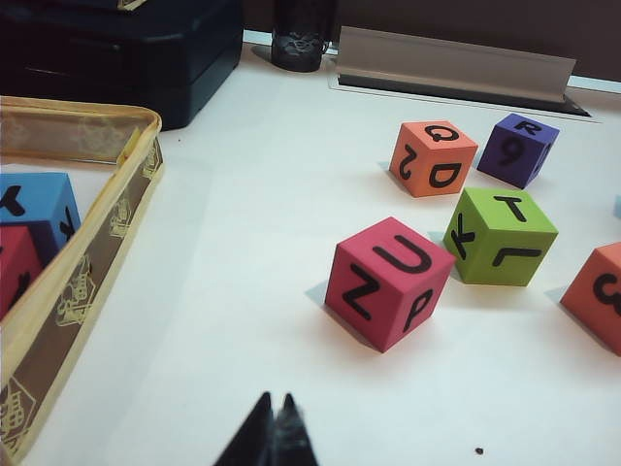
range to the magenta block at (x=389, y=276) from gripper tips: 15 cm
range to the blue block at (x=37, y=201) from gripper tips: 22 cm
range to the purple block at (x=520, y=141) from gripper tips: 40 cm
